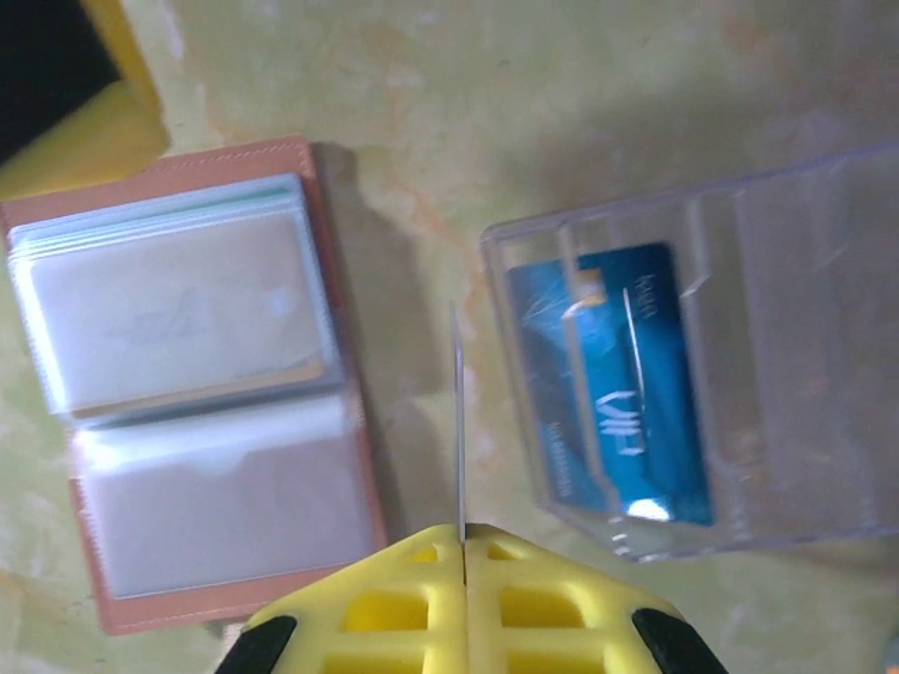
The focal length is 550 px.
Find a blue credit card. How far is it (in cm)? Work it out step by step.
Location: (620, 315)
Edges: (588, 255), (629, 515)
Size in the image = √((629 - 588)² + (515 - 255)²) = 263 px
Real size ≈ 8.4 cm
Depth = focal length × real size / size in the image = 550 × 8.4 / 263 = 17.6 cm
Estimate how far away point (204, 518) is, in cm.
18.8
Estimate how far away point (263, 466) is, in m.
0.187
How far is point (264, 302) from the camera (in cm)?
17.7
